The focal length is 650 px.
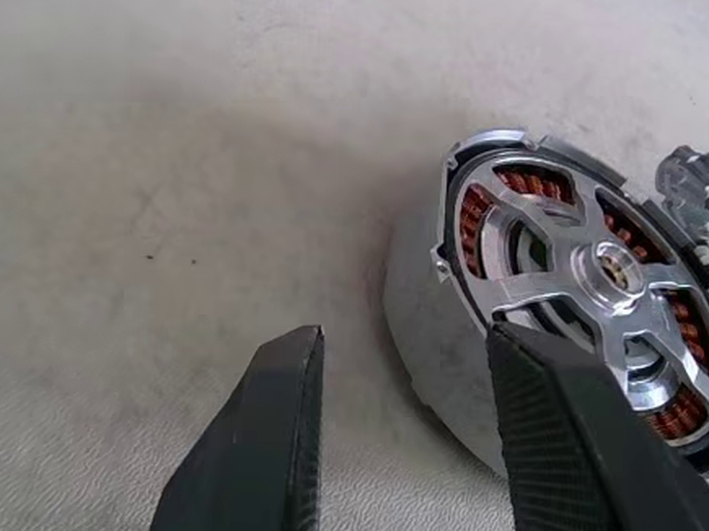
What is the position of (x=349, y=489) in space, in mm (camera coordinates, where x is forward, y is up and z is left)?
(125, -44, 1)

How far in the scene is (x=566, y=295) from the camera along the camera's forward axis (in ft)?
0.473

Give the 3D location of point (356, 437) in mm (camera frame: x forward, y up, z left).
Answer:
(132, -36, 0)

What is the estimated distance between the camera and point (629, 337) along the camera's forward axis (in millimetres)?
146

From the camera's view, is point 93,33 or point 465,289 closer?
point 465,289

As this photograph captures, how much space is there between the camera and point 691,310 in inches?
6.69

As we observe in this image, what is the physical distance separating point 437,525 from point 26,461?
0.256 ft

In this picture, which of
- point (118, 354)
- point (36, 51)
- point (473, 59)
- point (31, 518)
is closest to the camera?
point (31, 518)

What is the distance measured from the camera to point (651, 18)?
14.73 inches

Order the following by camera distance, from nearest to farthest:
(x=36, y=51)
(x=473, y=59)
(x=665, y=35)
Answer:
(x=36, y=51) < (x=473, y=59) < (x=665, y=35)

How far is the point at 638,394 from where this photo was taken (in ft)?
0.472

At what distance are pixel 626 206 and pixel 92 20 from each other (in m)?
0.154

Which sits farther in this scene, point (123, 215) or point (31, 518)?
point (123, 215)

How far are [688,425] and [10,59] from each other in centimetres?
17.5

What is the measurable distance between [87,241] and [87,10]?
2.92 inches

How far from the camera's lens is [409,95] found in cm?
21.3

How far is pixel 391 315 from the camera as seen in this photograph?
14.7 cm

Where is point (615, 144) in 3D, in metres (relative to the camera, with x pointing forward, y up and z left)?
(0.260, 0.048, -0.103)

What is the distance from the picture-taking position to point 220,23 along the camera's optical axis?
19.0cm

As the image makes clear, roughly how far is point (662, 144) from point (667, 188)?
0.085 metres

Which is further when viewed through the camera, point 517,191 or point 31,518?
point 517,191

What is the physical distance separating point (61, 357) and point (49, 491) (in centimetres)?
2.4

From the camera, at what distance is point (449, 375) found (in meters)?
0.136
